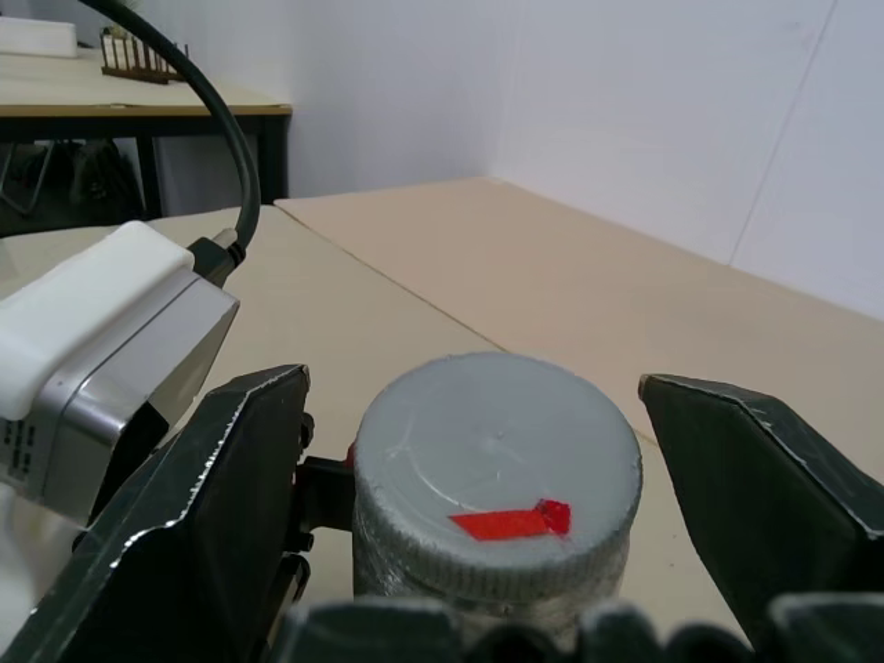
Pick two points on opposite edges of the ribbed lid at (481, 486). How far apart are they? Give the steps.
Physical span: about 4.1 cm
Edges: (355, 458), (633, 520)
Apparent span = sqrt((633 - 355)^2 + (520 - 458)^2) = 285 px
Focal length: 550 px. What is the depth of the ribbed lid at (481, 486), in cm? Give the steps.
Distance = focal length * physical span / apparent span = 550 * 4.1 / 285 = 7.9 cm
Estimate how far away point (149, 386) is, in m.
0.101
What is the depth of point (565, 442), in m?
0.084
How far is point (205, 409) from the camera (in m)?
0.073
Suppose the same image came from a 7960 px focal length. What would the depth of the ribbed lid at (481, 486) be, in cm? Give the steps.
Distance = focal length * physical span / apparent span = 7960 * 4.1 / 285 = 114.5 cm
